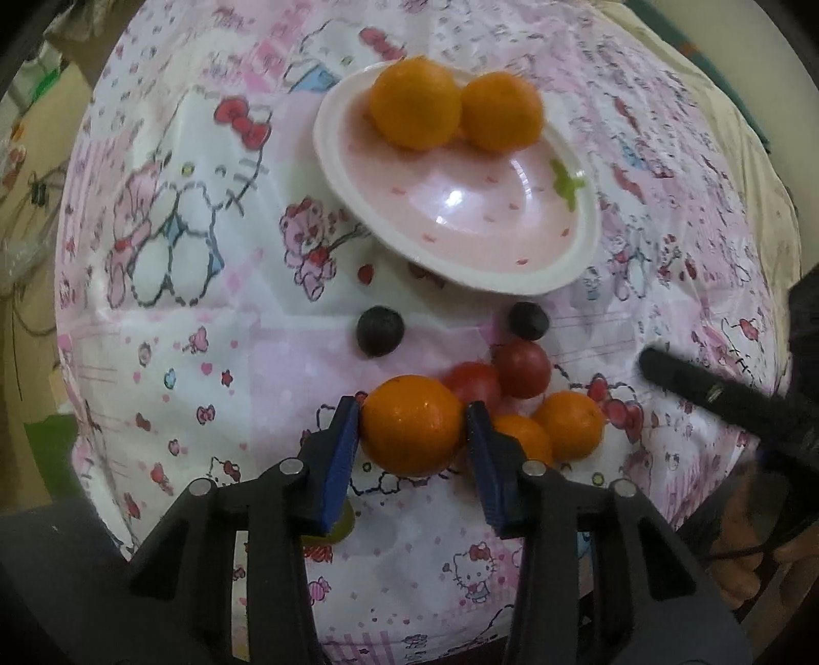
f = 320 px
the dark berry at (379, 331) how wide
23 millimeters
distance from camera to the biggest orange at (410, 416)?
106 millimeters
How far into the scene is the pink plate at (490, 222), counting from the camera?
188 millimeters
